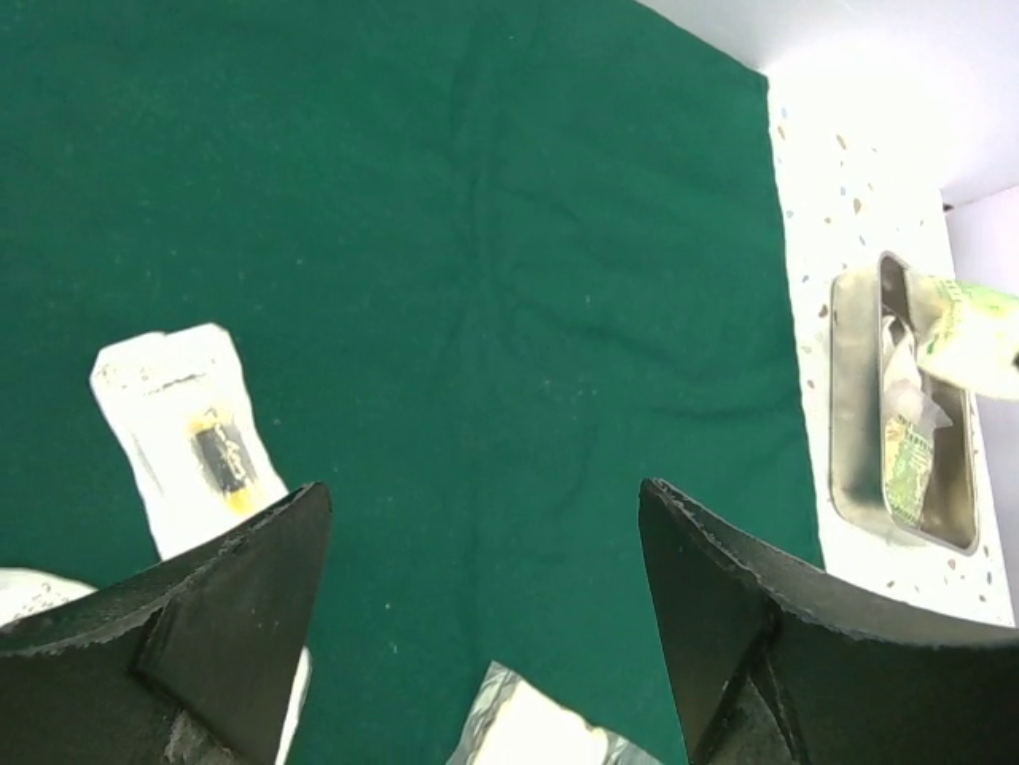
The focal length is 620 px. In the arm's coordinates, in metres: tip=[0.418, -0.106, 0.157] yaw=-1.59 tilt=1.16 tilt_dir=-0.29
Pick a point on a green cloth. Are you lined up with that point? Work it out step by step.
Green cloth: at (480, 230)
Going straight down, the gripper lands at: (319, 512)
Gap right in the image ≈ 0.074 m
Gap up in the image ≈ 0.152 m
Image right, in the arm's axes = (cos(yaw), sin(yaw)) = (cos(-1.59), sin(-1.59)) = (-0.019, -1.000)
Image up, in the arm's axes = (-sin(yaw), cos(yaw)) = (1.000, -0.019)
Move = gap right × image right + gap up × image up = 0.074 × (-0.019, -1.000) + 0.152 × (1.000, -0.019) = (0.151, -0.077) m
Goal = tip + move = (0.418, -0.106) + (0.151, -0.077) = (0.569, -0.183) m
Distance to move = √(0.151² + (-0.077)²) = 0.169 m
Lined up (within 0.02 m)? 0.169 ≥ 0.02, so no
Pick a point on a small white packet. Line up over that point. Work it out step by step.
Small white packet: at (171, 394)
Going straight down, the gripper lands at: (319, 512)
Gap right in the image ≈ -0.062 m
Gap up in the image ≈ 0.043 m
Image right, in the arm's axes = (cos(yaw), sin(yaw)) = (cos(-1.59), sin(-1.59)) = (-0.019, -1.000)
Image up, in the arm's axes = (-sin(yaw), cos(yaw)) = (1.000, -0.019)
Move = gap right × image right + gap up × image up = -0.062 × (-0.019, -1.000) + 0.043 × (1.000, -0.019) = (0.044, 0.061) m
Goal = tip + move = (0.418, -0.106) + (0.044, 0.061) = (0.462, -0.045) m
Distance to move = √(0.044² + 0.061²) = 0.075 m
Lined up already (within 0.02 m)? 0.075 ≥ 0.02, so no
